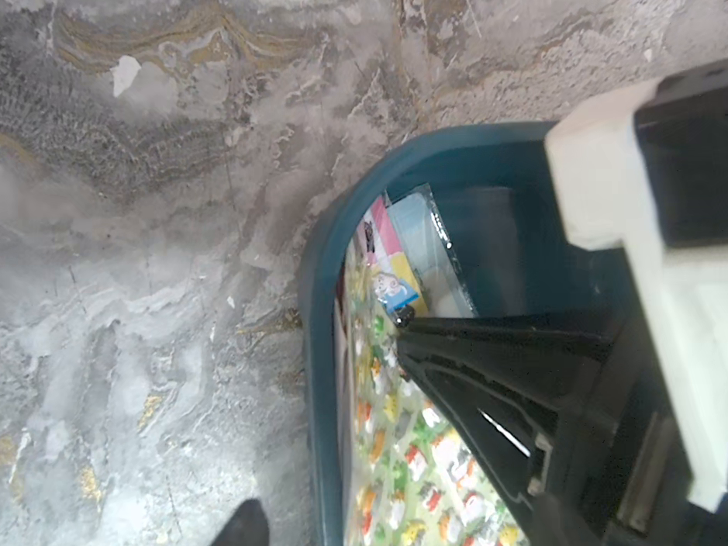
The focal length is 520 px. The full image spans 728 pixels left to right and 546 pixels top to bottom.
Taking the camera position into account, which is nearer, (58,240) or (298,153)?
(58,240)

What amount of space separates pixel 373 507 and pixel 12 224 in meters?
0.150

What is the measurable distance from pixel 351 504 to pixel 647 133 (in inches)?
5.87

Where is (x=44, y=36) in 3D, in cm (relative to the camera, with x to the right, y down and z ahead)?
(-9.7, -6.8, 16.1)

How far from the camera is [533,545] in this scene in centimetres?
9.5

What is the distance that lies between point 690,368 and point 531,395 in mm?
52

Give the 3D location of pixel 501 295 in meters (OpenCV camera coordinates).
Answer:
(0.059, 0.008, 0.222)

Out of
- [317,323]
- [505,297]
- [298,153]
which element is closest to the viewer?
[317,323]

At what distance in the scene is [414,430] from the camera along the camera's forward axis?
8.12 inches

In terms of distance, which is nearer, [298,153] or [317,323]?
[317,323]

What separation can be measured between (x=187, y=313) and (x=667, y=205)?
0.496 feet

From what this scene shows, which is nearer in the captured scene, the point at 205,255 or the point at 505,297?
the point at 205,255

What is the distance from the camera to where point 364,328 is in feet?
0.612

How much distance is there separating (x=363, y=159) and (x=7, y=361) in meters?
0.130

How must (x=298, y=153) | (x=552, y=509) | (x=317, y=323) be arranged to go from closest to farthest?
(x=552, y=509)
(x=317, y=323)
(x=298, y=153)

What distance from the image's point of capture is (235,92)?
18.2 cm

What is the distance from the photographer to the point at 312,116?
0.629ft

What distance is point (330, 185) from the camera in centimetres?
19.7

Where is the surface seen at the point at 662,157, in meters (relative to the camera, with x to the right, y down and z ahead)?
(0.058, -0.021, 0.096)

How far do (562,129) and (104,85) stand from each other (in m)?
0.142

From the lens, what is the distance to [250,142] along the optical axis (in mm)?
185

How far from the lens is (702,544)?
131 mm

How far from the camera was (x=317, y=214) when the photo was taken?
0.647 ft
